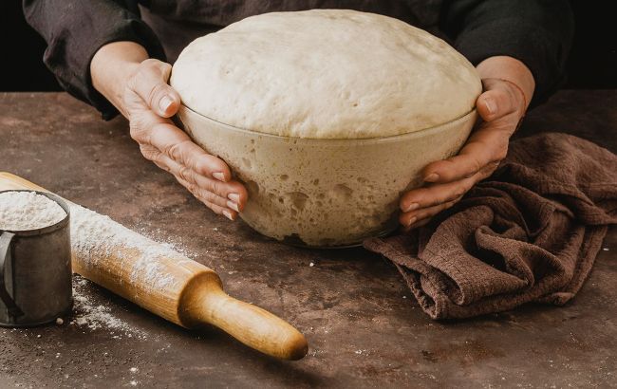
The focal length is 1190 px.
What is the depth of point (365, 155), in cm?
95.2
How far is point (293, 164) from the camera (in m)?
0.960
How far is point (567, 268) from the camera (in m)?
0.995
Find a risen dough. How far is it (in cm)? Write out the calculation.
Position in the image: (325, 75)
Endpoints: (174, 69), (478, 81)
Span in pixels = √((478 - 174)² + (81 - 69)²) = 304 px
True span ≈ 25.2 cm
Depth = focal length · true span / span in pixels = 1190 · 25.2 / 304 = 98.6 cm
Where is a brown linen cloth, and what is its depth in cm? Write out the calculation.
Position in the image: (513, 231)
Endpoints: (414, 294), (615, 169)
Span in pixels = √((615 - 414)² + (294 - 169)²) = 237 px
True span ≈ 20.7 cm
Depth = focal length · true span / span in pixels = 1190 · 20.7 / 237 = 103.9 cm
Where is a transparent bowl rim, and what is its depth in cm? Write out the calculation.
Position in the image: (335, 138)
Endpoints: (178, 113), (475, 116)
Span in pixels = √((475 - 178)² + (116 - 113)²) = 297 px
True span ≈ 24.4 cm
Depth = focal length · true span / span in pixels = 1190 · 24.4 / 297 = 97.8 cm
